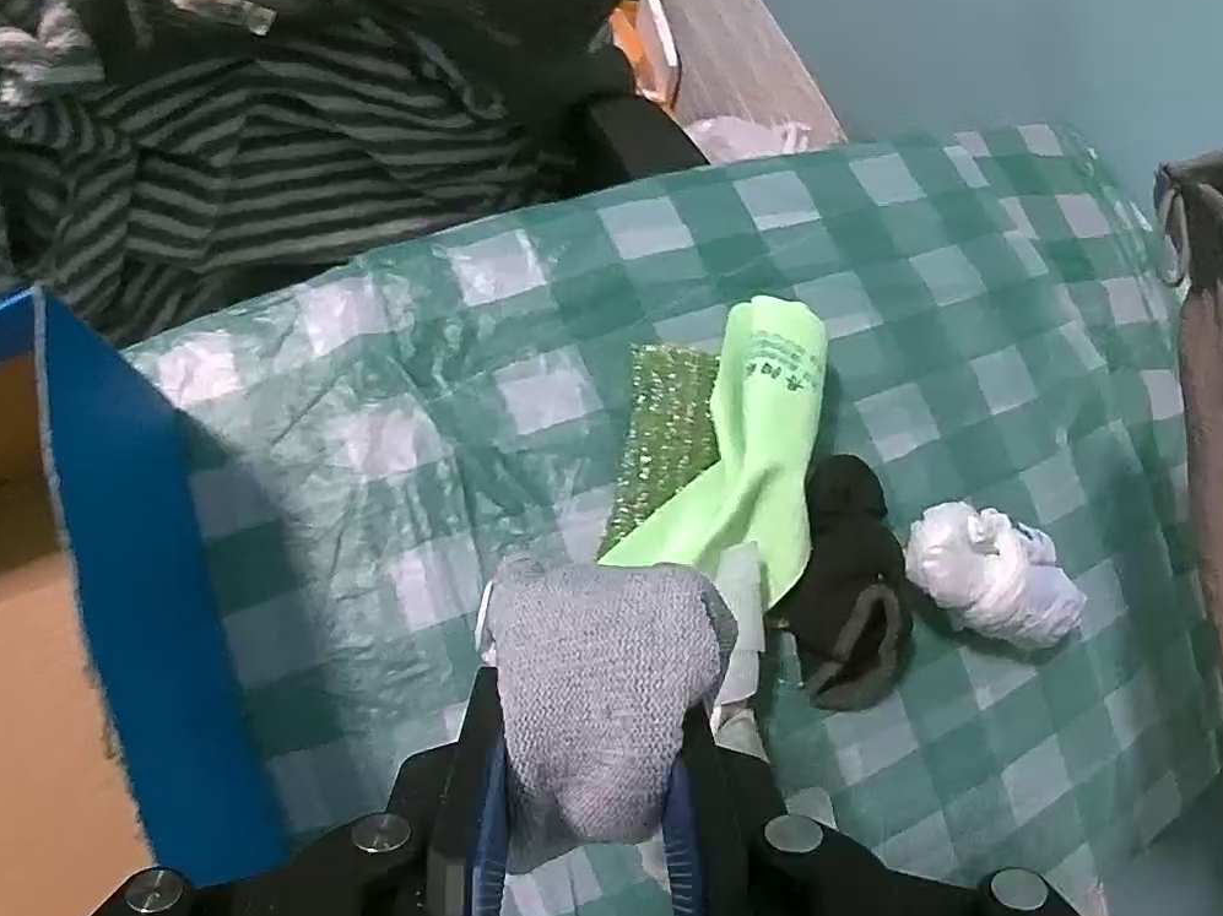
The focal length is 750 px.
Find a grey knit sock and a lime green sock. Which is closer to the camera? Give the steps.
Grey knit sock: pixel (607, 656), depth: about 10.2 cm
Lime green sock: pixel (743, 496), depth: about 25.4 cm
Comparison: 10.2 < 25.4
Closer to the camera: grey knit sock
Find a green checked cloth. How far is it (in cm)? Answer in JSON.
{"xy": [410, 418], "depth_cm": 29.0}
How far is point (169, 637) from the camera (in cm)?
20.8
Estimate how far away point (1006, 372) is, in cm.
32.0
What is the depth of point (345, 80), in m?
0.404
